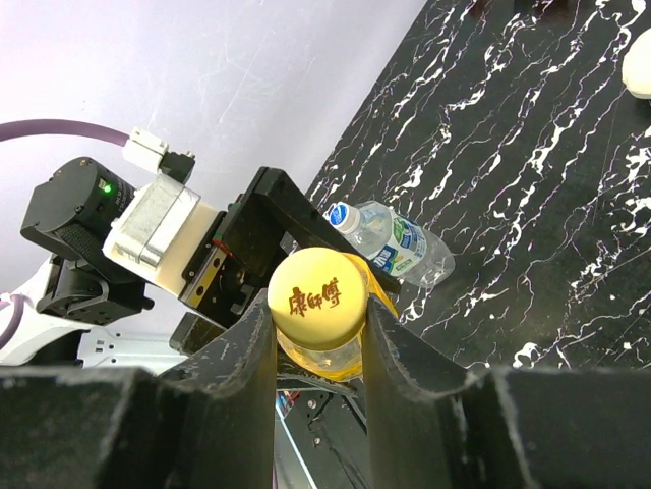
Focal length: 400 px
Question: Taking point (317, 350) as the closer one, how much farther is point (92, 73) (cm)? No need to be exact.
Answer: 49 cm

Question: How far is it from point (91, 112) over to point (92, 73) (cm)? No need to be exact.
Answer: 6 cm

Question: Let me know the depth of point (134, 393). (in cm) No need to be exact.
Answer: 4 cm

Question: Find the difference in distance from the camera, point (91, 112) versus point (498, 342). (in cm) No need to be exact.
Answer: 17 cm

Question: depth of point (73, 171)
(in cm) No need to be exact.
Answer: 25 cm

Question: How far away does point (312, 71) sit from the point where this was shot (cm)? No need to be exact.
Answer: 76 cm

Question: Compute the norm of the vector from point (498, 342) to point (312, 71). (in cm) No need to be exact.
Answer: 58 cm

